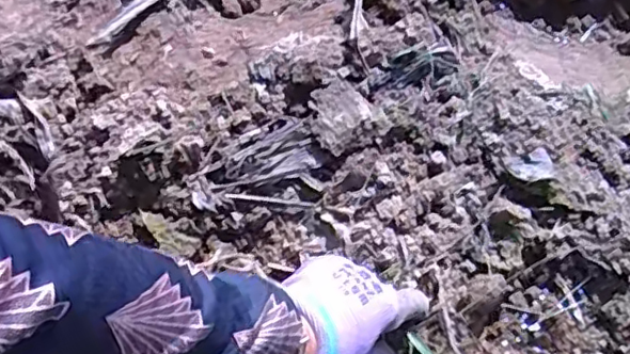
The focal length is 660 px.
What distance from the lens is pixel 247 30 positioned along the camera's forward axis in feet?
2.09

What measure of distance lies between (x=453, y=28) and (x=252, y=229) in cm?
27.3

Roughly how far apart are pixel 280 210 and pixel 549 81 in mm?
281

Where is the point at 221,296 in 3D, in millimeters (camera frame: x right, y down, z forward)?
(-50, 64, 352)

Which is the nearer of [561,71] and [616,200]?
[616,200]

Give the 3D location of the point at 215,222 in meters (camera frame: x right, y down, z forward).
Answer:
(-0.085, 0.039, 0.563)

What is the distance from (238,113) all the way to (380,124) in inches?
4.87

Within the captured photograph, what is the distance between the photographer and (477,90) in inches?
23.11

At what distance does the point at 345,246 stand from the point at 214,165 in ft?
0.43

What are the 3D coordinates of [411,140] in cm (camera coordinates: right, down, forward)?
(8.4, -3.2, 57.5)

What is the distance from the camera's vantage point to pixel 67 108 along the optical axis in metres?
0.54

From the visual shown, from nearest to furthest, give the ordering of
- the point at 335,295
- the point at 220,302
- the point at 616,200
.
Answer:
the point at 220,302, the point at 335,295, the point at 616,200

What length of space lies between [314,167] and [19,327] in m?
0.35

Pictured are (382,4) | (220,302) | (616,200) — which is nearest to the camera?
(220,302)

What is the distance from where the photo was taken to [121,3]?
61.6cm

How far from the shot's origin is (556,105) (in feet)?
1.93

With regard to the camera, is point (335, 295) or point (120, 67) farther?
point (120, 67)

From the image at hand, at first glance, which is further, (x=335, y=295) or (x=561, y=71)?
(x=561, y=71)

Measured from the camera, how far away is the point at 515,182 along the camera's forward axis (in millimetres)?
559

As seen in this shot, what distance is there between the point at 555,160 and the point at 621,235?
0.262 ft

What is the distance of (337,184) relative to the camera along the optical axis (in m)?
0.55

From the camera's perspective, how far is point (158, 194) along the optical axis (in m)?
0.55

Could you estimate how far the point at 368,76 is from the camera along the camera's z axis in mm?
583
